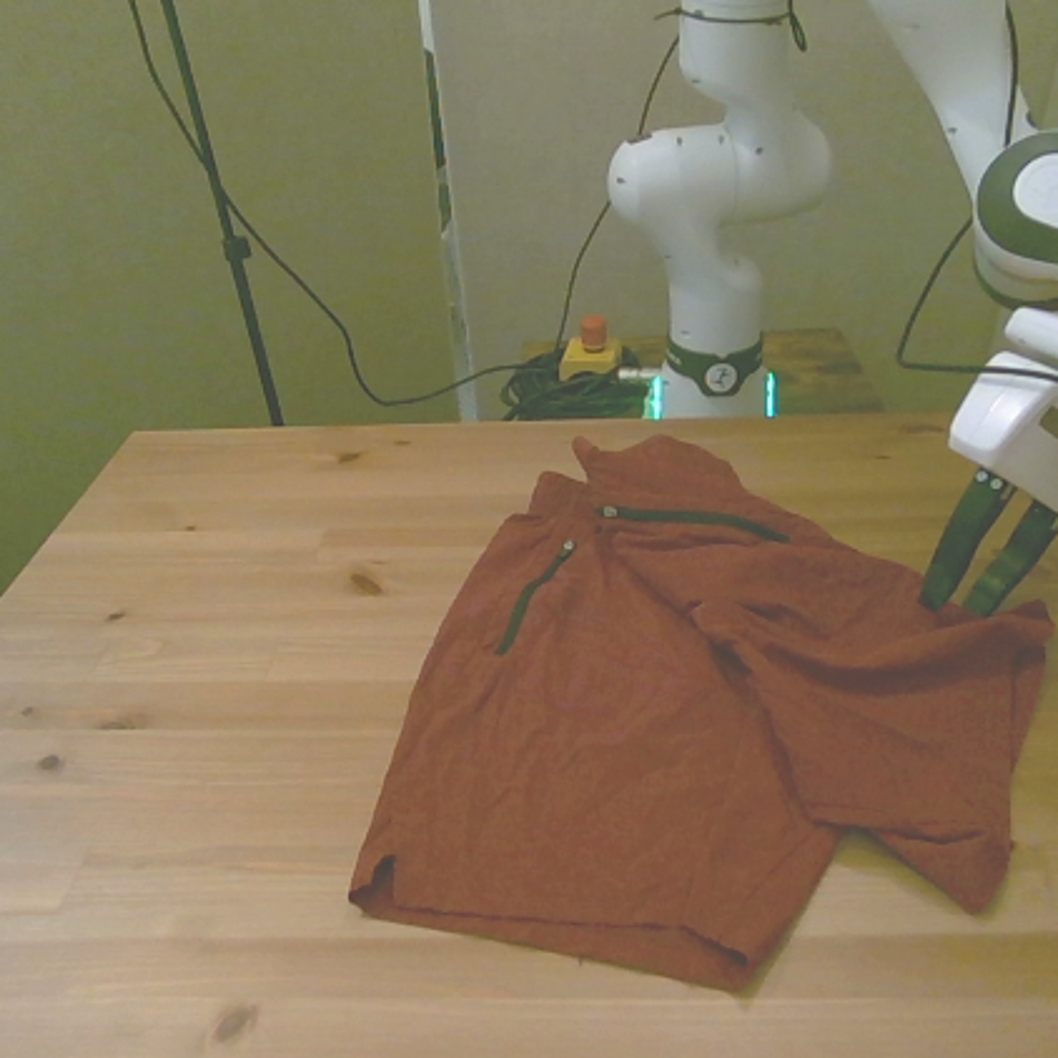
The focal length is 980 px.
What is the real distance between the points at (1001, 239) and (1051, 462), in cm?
15.2
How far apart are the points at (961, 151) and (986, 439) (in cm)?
29.4
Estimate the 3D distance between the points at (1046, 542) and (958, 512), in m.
0.095
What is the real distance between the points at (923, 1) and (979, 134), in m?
0.114
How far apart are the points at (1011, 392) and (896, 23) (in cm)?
31.5
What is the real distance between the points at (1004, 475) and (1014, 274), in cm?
15.3
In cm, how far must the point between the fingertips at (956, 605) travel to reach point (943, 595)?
4.3
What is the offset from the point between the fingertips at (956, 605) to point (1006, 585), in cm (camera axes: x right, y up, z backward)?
4.0, 1.3, -1.0
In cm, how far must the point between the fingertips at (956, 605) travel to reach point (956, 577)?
4.7
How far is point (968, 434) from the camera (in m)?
0.612
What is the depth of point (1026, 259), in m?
0.650
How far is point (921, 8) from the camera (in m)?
0.707
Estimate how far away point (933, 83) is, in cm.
76.3
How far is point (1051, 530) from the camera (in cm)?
69.8
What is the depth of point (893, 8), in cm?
71.4
